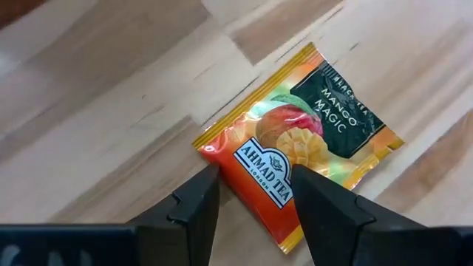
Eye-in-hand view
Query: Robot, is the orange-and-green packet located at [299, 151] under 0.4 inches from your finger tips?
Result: no
